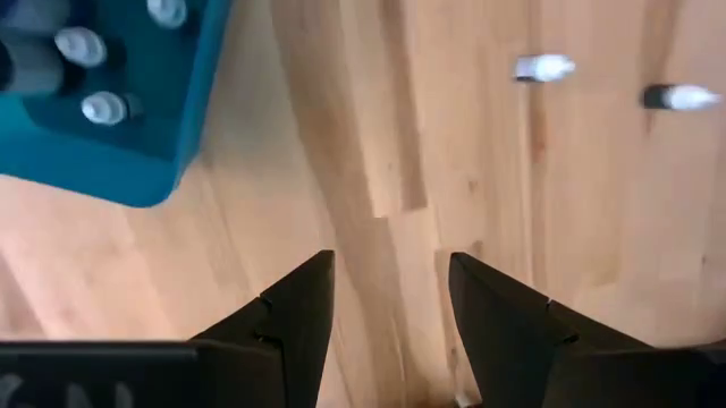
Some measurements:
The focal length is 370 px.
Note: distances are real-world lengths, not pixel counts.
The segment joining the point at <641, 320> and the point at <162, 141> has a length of 0.457 meters.
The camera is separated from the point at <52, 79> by 0.203 meters.
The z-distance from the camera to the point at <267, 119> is 0.258 meters.
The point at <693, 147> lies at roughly 0.313 meters from the camera.
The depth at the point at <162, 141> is 0.249 meters.
